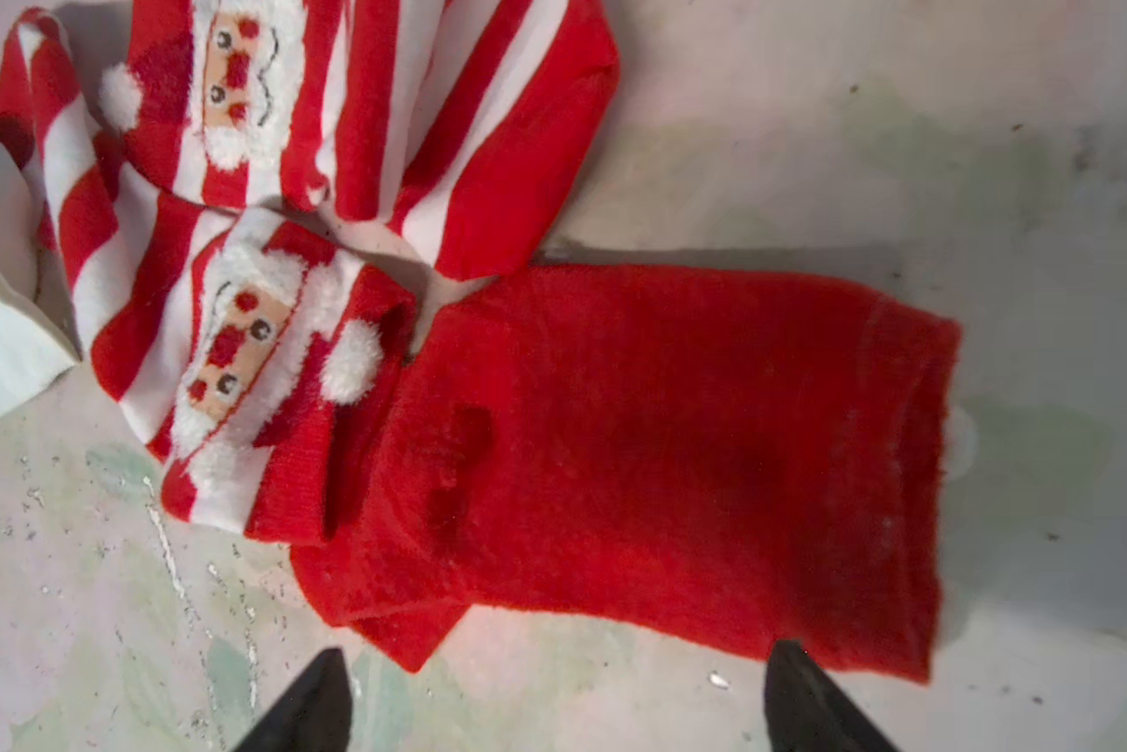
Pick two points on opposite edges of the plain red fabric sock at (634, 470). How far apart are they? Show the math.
Physical size ≈ 12.7 cm
Edges: (371, 464), (939, 477)
Size in the image = sqrt((939 - 371)^2 + (477 - 464)^2) = 568 px
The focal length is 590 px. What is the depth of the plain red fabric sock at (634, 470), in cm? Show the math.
Distance from the camera = focal length * physical size / size in the image = 590 * 12.7 / 568 = 13.2 cm
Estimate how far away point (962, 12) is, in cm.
13.3
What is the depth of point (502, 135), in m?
0.152
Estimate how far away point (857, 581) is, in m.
0.120
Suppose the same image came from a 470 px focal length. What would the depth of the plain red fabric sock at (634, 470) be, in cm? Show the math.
Distance from the camera = focal length * physical size / size in the image = 470 * 12.7 / 568 = 10.5 cm
